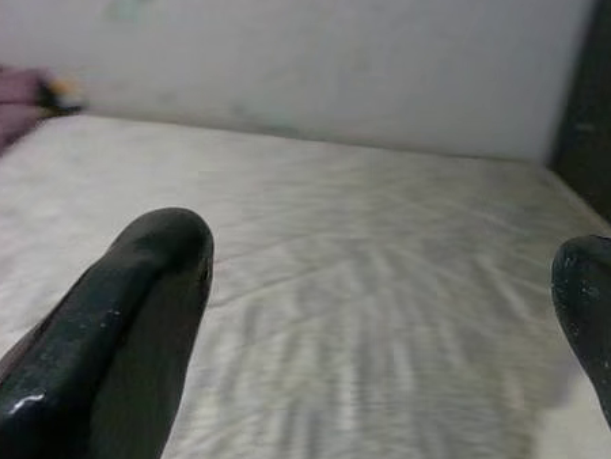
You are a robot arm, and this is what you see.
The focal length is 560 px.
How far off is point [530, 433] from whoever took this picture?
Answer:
about 0.617 m
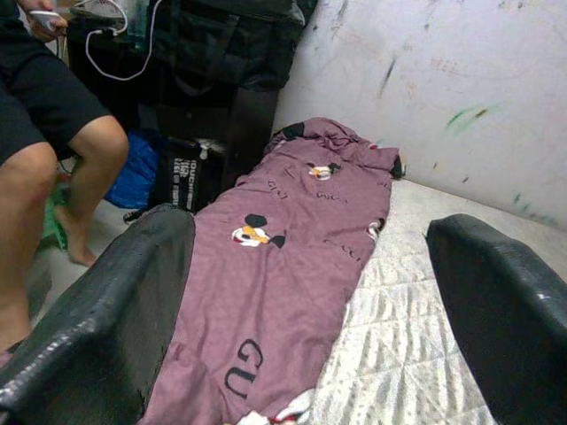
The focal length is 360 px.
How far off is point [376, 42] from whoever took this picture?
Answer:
about 1.273 m
